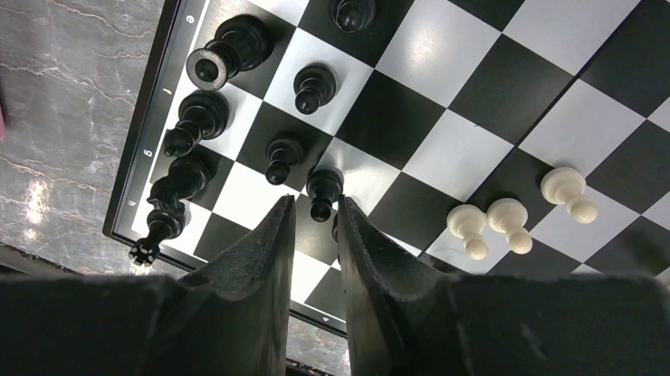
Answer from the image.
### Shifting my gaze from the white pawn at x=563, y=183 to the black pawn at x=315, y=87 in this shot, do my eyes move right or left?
left

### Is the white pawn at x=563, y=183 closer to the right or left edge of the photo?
right

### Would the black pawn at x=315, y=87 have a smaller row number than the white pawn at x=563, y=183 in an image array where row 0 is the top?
yes

